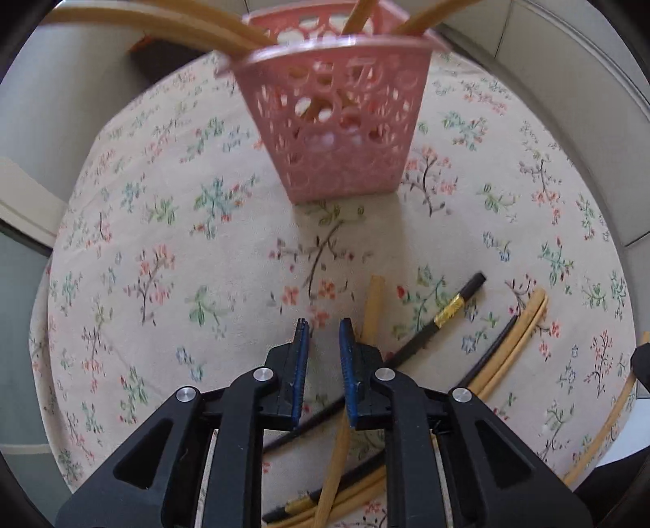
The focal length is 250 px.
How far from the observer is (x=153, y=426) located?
0.049 m

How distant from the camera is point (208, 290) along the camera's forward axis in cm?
14.1

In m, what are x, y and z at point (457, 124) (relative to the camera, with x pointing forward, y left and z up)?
(0.164, -0.111, 0.119)

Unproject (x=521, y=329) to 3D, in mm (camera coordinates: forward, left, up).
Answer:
(110, -115, -37)

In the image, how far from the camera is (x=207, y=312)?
0.137 metres

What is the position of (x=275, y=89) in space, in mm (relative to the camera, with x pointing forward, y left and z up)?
(69, 17, 60)

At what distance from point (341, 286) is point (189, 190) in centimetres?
13.5

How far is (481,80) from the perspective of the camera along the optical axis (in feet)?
0.613

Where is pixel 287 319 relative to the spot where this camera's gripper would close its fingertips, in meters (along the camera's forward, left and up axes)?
(0.001, 0.020, 0.006)

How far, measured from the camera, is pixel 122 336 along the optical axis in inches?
5.36

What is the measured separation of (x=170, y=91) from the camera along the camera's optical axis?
0.716 feet

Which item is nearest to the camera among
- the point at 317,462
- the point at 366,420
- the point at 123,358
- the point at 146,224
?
the point at 366,420

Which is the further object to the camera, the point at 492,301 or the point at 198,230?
the point at 198,230

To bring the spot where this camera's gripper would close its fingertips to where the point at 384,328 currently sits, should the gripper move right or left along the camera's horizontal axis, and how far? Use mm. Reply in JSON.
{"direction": "right", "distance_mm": 31}

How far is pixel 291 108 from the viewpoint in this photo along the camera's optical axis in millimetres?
78

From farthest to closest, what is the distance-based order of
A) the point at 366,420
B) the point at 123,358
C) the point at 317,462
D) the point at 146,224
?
the point at 146,224
the point at 123,358
the point at 317,462
the point at 366,420

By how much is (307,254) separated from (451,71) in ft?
0.880

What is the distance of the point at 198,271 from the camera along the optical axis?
0.476 feet

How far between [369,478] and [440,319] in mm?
97

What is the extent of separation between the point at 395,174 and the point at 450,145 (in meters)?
0.073

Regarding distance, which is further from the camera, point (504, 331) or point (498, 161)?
point (498, 161)

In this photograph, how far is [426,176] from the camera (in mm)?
151

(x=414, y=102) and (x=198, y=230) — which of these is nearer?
(x=414, y=102)

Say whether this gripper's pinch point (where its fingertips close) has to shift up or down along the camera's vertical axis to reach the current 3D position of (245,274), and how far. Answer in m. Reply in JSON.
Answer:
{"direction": "up", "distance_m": 0.030}

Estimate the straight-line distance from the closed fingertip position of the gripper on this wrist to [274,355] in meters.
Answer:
0.042

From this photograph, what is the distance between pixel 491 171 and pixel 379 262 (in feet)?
0.389

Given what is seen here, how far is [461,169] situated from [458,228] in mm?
50
